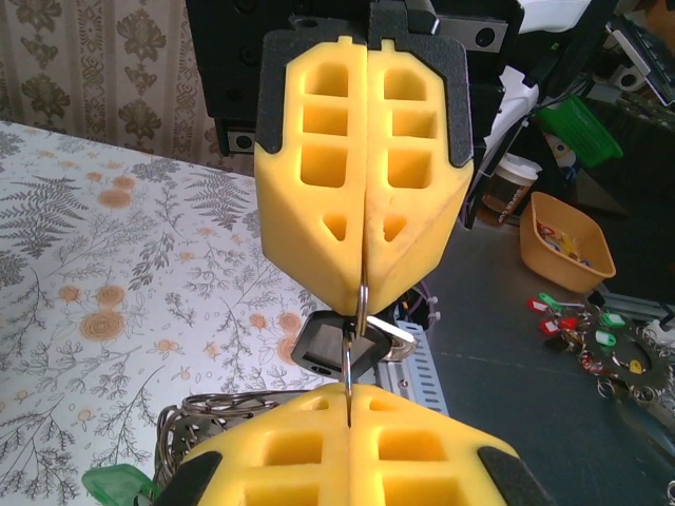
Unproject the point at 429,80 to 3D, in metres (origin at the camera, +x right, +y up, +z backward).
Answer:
(0.022, 0.042, -0.100)

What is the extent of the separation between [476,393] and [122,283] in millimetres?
445

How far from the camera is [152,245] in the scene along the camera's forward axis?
0.52m

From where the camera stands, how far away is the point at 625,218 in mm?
1279

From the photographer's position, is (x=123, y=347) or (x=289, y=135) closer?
(x=289, y=135)

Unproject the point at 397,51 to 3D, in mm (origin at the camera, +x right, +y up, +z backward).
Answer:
(14, 52, -104)

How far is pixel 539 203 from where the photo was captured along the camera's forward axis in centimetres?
89.0

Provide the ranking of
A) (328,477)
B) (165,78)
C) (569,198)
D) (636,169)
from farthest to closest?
(636,169) → (569,198) → (165,78) → (328,477)

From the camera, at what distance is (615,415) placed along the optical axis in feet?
1.84

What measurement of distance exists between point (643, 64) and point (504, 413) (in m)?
0.53

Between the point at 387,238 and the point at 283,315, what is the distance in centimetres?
43.5

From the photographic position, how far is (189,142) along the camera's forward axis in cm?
72.7

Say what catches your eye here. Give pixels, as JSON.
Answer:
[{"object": "keyring", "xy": [361, 304]}]

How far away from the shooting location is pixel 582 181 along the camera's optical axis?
137.9 centimetres

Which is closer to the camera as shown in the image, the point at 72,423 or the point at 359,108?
the point at 359,108

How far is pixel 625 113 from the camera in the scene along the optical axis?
3.32 m

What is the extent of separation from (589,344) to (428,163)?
2.174 ft

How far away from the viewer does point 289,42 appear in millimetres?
101
